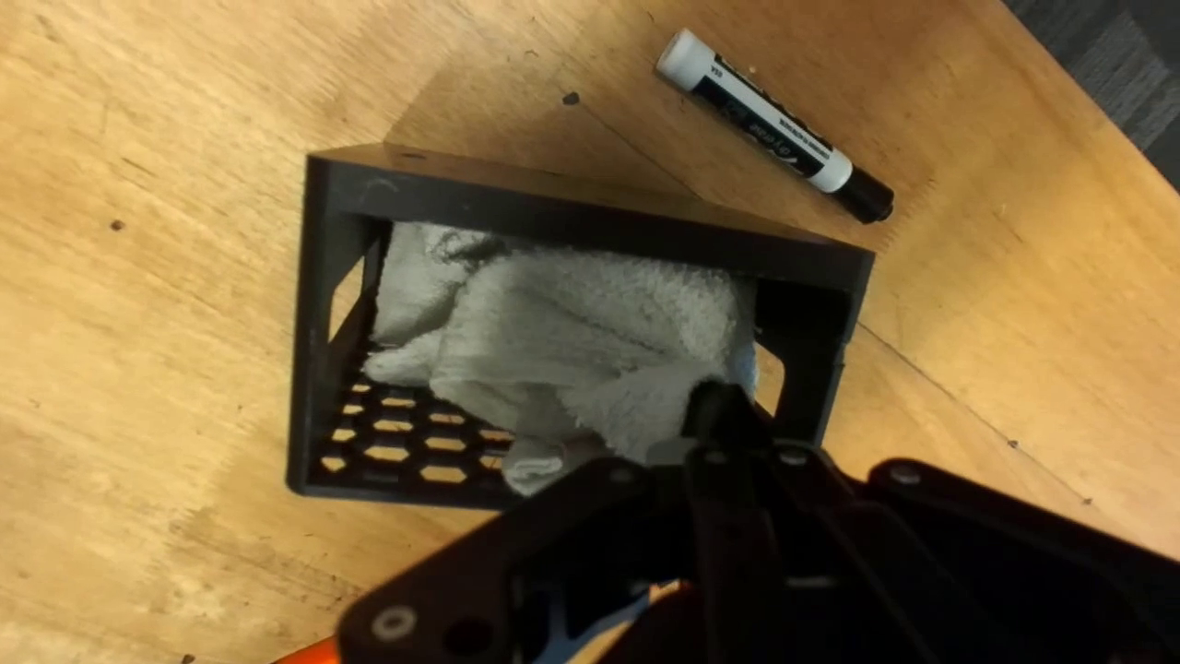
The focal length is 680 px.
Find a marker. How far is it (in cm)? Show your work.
Location: (775, 125)
Edges: (667, 47), (889, 214)
Size in pixels = sqrt((889 - 667)**2 + (214 - 47)**2) = 278 px
Real size ~ 11.9 cm
Depth = focal length * real size / size in pixels = 680 * 11.9 / 278 = 29.1 cm
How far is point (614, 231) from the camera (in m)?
0.15
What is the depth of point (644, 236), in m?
0.15
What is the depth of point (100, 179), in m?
0.25
